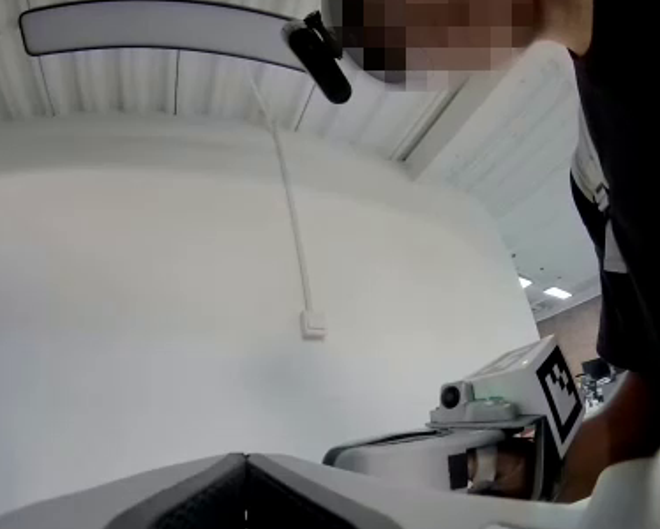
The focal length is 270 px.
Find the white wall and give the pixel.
(x=32, y=337)

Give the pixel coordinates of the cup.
no cup visible

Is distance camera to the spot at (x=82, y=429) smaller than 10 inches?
no

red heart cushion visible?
no

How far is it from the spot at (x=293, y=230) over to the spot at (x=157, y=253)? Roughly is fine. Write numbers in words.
twenty-four inches

